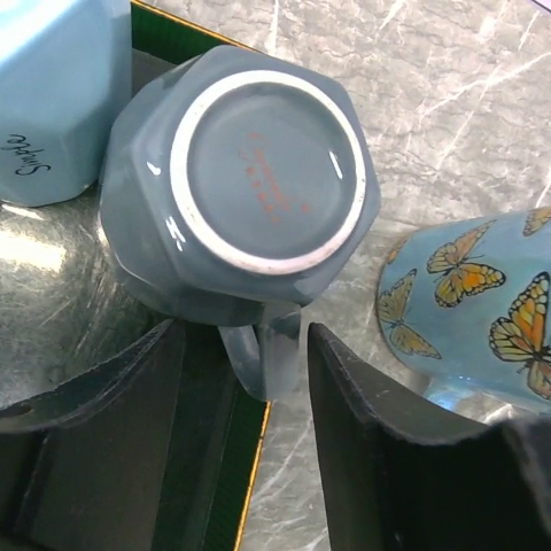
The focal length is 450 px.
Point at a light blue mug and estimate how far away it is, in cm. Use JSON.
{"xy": [499, 304], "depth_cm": 16.4}
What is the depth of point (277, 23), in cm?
22.6
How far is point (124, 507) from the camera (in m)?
0.089
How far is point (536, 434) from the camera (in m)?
0.033
